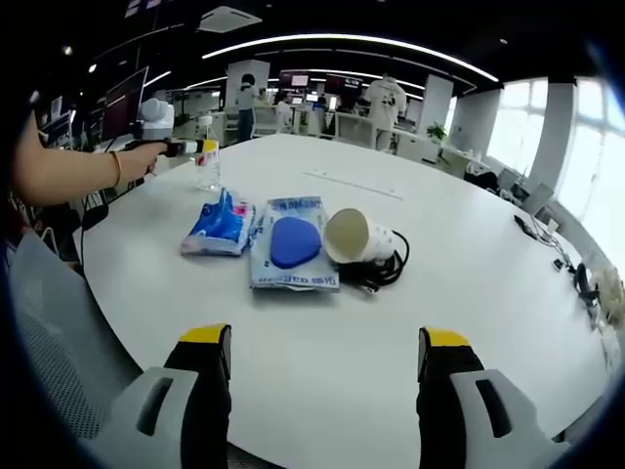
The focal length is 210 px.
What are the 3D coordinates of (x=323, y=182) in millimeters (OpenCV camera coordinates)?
(5, -148, 535)

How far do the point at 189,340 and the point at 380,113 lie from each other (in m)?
2.801

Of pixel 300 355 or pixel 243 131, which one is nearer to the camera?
pixel 300 355

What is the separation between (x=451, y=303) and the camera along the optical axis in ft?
0.814

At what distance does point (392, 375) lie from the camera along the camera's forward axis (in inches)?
6.52

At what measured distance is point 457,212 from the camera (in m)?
0.515

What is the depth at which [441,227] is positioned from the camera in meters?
0.427

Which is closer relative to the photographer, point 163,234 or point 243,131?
point 163,234

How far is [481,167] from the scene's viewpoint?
2.326 m

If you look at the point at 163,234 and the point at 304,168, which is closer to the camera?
the point at 163,234

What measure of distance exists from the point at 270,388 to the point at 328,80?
146.40 inches

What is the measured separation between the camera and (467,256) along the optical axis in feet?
1.135

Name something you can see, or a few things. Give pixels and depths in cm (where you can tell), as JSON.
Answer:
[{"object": "black cable", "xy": [386, 269]}, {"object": "tipped paper cup", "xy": [354, 237], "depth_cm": 24.2}, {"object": "grey chair", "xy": [49, 322]}]

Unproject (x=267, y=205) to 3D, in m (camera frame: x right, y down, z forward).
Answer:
(-0.102, -0.060, 0.372)

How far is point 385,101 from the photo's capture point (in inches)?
82.42

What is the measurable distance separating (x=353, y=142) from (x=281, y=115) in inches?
53.71

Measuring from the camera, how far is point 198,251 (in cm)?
25.9

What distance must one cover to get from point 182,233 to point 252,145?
0.681 meters
